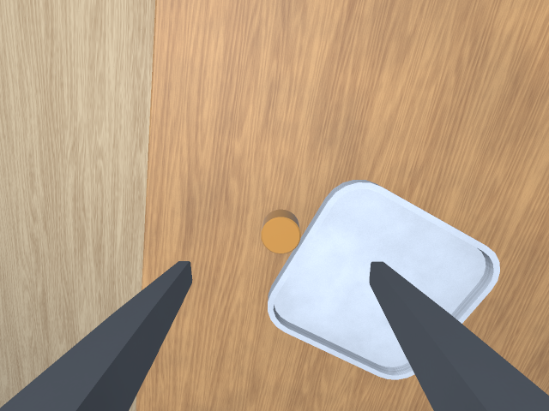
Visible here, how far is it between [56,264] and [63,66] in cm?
88.3

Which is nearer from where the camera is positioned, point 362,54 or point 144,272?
point 362,54

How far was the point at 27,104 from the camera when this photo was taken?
3.667 feet

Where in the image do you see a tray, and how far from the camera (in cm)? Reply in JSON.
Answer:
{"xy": [339, 267], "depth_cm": 24.0}

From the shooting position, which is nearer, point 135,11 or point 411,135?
point 411,135

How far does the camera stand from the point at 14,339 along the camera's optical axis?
4.716ft

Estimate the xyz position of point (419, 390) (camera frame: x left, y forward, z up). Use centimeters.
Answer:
(-14.7, 27.8, -18.6)

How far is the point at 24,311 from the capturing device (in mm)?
1389

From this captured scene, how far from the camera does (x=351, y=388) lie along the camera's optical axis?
27.9 cm

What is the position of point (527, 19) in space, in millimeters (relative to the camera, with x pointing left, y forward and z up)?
(-174, 189, 128)

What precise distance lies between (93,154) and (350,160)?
1270 mm

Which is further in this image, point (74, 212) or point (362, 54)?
point (74, 212)

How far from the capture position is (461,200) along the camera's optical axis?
224 mm

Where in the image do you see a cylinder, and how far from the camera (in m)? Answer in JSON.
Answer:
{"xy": [280, 232], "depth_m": 0.211}

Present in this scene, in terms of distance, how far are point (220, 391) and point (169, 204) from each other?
0.203 m

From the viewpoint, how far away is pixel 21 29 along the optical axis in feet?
3.425

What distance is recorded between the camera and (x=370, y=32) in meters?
0.193

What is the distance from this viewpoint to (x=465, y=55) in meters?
0.196

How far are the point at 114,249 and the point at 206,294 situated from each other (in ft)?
4.080
